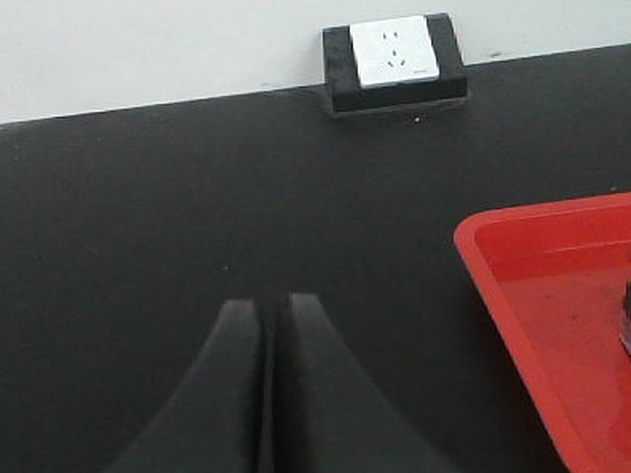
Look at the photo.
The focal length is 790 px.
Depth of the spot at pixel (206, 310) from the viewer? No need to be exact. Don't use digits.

Fifty-eight centimetres

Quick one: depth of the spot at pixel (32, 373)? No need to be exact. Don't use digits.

Fifty-four centimetres

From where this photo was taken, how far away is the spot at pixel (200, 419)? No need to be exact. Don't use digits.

Eight centimetres

